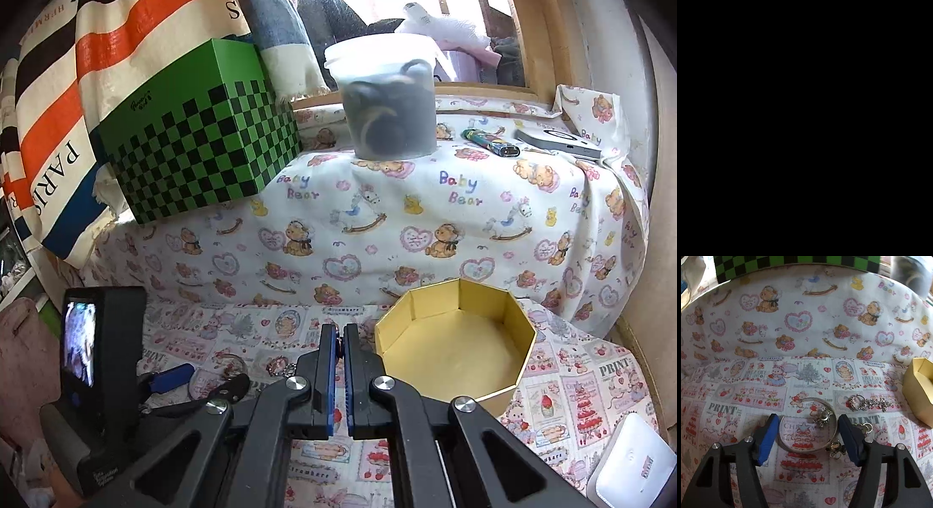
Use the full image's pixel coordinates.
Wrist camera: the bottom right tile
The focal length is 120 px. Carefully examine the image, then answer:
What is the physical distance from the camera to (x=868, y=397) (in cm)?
14.1

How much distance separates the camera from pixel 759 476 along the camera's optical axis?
82mm

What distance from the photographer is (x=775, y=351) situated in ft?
0.596

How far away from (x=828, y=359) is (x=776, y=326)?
9.3 cm

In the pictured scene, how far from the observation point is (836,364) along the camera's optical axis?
176mm

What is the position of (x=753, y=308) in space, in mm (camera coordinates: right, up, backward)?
(-69, 95, -121)

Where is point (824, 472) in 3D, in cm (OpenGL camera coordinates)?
(1.7, -8.7, -9.0)

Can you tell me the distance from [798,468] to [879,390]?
144 millimetres

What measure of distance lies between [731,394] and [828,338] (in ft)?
0.517

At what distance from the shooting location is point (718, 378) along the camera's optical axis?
16.2 centimetres

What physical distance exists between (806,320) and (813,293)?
0.129 feet

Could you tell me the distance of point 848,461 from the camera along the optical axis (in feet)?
0.312

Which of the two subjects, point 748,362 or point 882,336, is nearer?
point 882,336

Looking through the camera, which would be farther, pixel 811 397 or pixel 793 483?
pixel 811 397

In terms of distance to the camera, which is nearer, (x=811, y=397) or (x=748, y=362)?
(x=811, y=397)

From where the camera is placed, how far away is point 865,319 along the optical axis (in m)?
0.130

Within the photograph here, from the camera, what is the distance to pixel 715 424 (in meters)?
0.111
